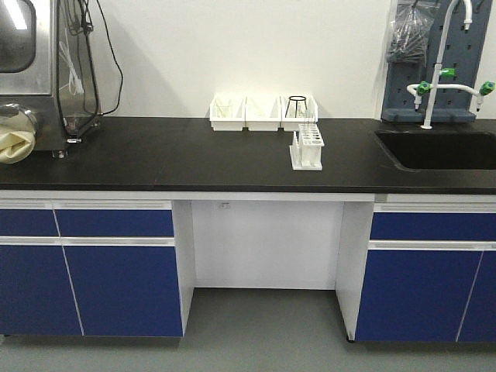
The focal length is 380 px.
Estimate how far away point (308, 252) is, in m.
1.75
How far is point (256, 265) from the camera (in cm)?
179.3
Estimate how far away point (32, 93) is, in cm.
128.7
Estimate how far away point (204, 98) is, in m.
1.84
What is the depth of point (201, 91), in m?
1.82
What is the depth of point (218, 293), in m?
1.87
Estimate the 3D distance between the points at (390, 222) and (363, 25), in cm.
93.3
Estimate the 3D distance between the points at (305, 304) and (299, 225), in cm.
40.9
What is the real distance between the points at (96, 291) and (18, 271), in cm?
28.7
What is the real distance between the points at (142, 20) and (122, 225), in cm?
98.2
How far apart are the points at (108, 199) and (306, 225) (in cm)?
84.3
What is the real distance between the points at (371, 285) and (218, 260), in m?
0.70
